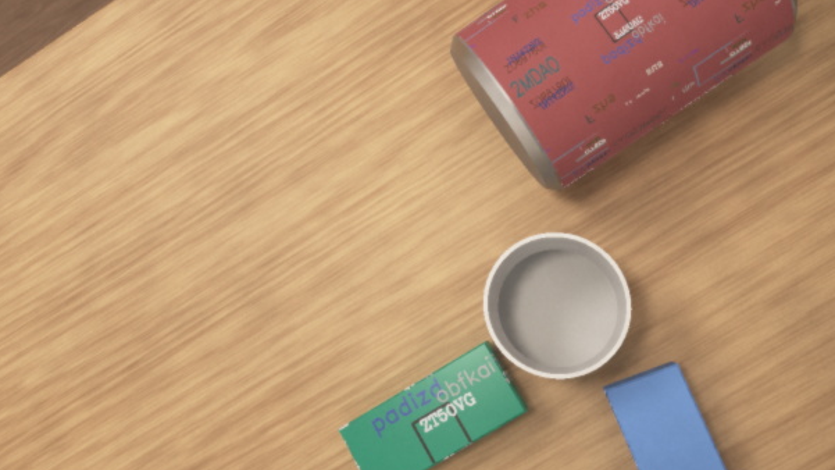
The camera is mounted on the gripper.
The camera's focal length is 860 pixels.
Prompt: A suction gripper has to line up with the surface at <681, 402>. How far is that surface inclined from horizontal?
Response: 0°

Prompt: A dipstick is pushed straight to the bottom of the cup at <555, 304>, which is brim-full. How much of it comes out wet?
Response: 45 mm

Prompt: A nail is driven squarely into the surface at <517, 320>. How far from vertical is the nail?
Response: 0°

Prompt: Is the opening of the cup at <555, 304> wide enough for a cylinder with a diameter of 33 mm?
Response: Yes

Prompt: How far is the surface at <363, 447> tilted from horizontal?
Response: 0°

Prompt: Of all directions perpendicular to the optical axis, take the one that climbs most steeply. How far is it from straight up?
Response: 79°

